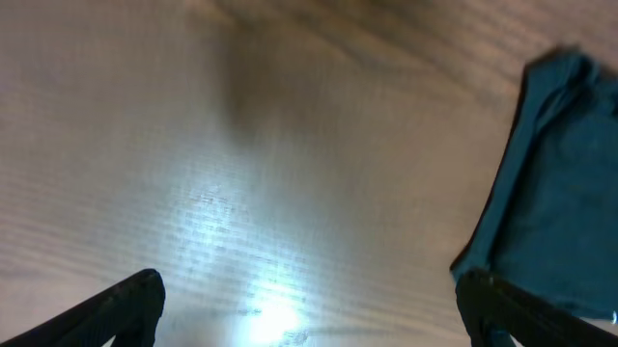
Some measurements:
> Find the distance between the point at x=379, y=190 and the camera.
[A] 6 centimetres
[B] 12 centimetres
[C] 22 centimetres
C
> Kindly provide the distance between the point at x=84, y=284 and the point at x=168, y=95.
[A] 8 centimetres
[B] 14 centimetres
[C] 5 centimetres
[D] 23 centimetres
B
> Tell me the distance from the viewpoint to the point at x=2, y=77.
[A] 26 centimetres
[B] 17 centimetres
B
